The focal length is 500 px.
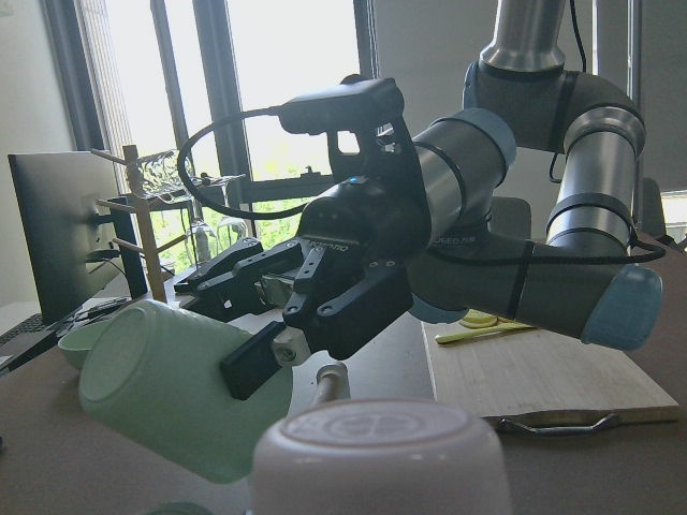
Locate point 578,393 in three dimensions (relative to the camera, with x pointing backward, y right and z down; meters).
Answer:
(-0.542, 0.254, 0.144)

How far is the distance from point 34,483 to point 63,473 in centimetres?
2.7

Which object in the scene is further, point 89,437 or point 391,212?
point 89,437

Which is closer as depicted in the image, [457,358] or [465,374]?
[465,374]

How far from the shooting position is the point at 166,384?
0.229 m

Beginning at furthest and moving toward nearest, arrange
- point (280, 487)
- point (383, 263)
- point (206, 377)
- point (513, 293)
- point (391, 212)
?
1. point (513, 293)
2. point (391, 212)
3. point (383, 263)
4. point (206, 377)
5. point (280, 487)

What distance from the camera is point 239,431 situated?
0.847ft

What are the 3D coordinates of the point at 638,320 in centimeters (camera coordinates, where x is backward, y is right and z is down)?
(-37.0, 21.8, 4.4)

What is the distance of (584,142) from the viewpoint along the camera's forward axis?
566 mm

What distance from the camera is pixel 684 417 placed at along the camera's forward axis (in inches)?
19.71

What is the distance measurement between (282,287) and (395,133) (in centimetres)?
11.7

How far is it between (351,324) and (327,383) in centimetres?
5.6

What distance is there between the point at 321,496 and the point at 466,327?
2.188 ft

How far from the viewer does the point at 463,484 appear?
0.367 feet

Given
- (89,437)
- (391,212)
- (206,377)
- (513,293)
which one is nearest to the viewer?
(206,377)

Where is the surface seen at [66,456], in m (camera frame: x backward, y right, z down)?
(-0.555, -0.310, 0.219)

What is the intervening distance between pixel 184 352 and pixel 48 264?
33.62 inches

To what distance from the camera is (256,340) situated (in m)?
0.251

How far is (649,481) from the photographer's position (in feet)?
1.384

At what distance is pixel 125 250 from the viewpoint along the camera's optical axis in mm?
1193

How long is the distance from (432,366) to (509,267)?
266 mm

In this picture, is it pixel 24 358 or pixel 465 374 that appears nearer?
pixel 465 374

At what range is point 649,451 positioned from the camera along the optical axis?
45.9cm
